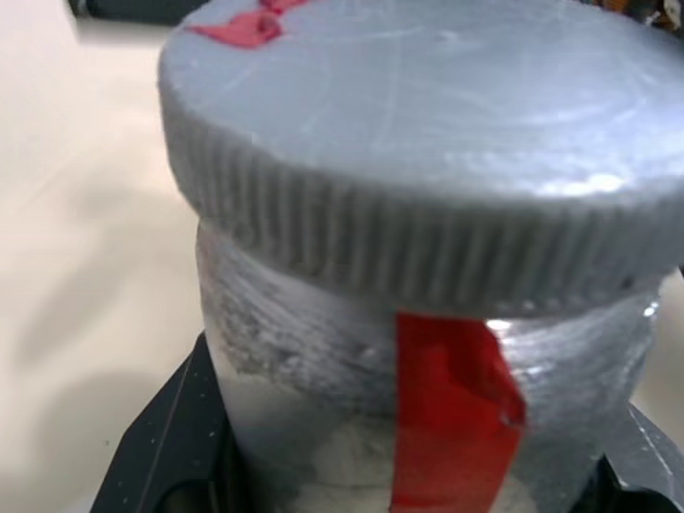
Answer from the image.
How far back from the lens is the surface at [43, 345]? 234 mm
How far back from the lens is the surface at [628, 432]? 64 mm
How far back from the lens is the surface at [22, 315]? 246 mm
How far back from the lens is the surface at [163, 446]? 61 mm
How far back from the lens is the surface at [174, 452]? 60 mm
